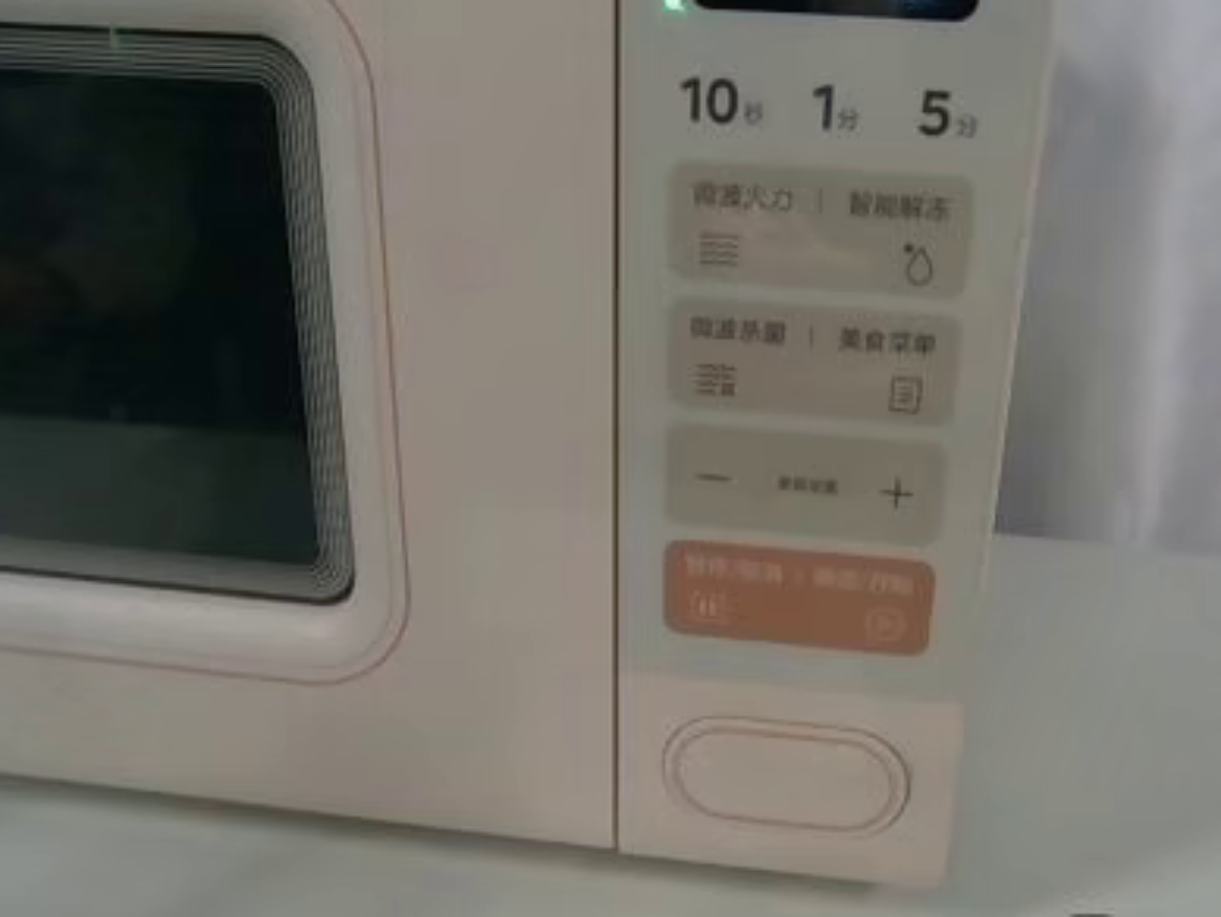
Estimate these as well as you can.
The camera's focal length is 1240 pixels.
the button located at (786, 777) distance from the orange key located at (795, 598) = 4.6cm
